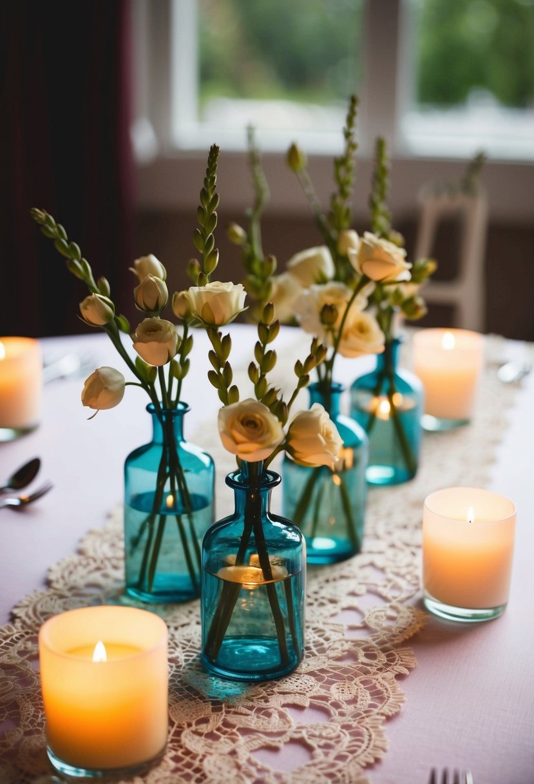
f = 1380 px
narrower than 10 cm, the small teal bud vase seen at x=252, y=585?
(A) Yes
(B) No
A
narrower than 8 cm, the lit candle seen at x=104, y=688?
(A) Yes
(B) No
A
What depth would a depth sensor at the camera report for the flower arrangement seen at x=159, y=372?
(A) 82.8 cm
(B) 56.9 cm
A
